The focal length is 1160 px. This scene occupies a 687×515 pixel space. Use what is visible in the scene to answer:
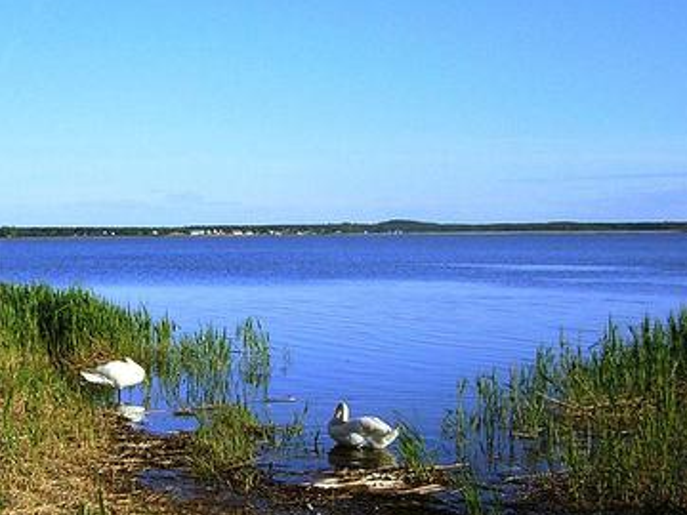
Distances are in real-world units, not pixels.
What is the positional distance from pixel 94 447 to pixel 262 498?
1.94 m

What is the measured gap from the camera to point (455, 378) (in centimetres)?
1575

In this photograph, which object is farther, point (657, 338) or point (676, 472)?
point (657, 338)

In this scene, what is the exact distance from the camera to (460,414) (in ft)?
36.9

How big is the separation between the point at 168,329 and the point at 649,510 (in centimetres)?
1007

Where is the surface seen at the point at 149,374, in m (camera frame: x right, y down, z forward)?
(-2.54, 1.54, 15.04)

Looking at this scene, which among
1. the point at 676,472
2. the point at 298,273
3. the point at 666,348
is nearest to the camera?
the point at 676,472

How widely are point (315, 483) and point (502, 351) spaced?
1046cm

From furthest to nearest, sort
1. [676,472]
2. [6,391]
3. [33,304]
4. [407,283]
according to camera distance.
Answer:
[407,283], [33,304], [6,391], [676,472]

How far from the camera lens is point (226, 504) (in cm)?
821

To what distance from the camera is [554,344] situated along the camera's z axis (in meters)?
20.2

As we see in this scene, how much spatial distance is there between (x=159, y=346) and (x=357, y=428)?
6.25 metres

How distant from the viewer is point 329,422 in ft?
37.9

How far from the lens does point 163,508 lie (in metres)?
7.75

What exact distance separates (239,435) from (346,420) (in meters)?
1.11

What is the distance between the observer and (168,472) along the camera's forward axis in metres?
9.31

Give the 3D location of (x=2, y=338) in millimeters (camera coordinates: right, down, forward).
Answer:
(-3627, 859, 12128)

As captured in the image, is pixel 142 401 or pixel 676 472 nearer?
pixel 676 472

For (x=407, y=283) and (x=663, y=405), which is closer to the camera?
(x=663, y=405)

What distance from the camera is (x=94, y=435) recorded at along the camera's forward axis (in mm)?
9990

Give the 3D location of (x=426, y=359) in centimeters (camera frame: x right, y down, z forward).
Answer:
(128, 158, 1797)

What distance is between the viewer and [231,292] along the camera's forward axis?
1507 inches

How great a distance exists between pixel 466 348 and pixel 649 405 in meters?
8.90
